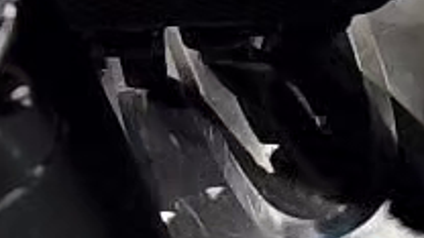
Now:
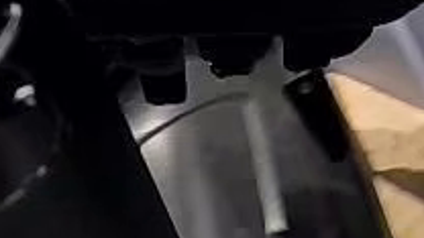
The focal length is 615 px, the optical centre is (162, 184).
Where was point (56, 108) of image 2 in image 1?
on the gripper
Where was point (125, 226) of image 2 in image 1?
on the gripper
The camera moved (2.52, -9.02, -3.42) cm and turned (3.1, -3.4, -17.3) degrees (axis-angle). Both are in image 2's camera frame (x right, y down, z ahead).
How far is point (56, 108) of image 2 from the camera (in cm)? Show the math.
Match in image 1: it moves with the camera, so can't triangulate
Depth by eye ≈ 5.9 cm
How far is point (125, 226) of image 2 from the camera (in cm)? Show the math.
Match in image 1: it moves with the camera, so can't triangulate
Depth by eye ≈ 6.6 cm
